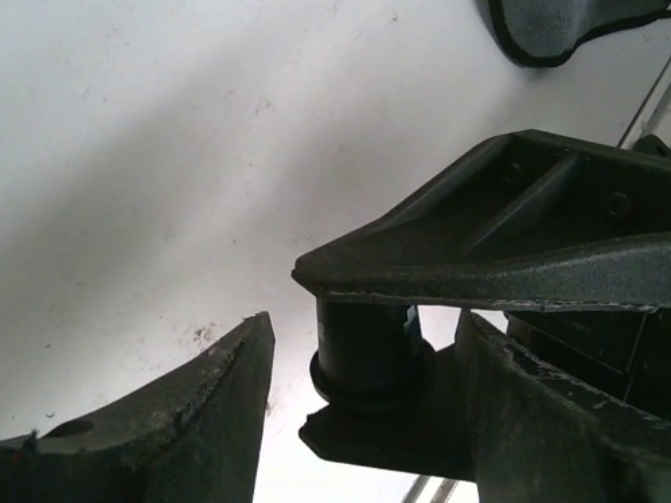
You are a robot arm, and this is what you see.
Operator: By what amount is the point at (100, 361) deeper than the point at (525, 148)?
a. 69 mm b. 36 mm c. 18 mm d. 135 mm
Robot: d
Operator: The point at (525, 148) to the point at (229, 14), how far?
a. 263 mm b. 551 mm
Robot: a
Operator: camera to the point at (499, 289) distance pls
a. 108 mm b. 174 mm
Robot: a
Operator: Determine whether the point at (136, 312) is positioned farther from the camera than the point at (420, 218).
a. Yes b. No
Robot: a
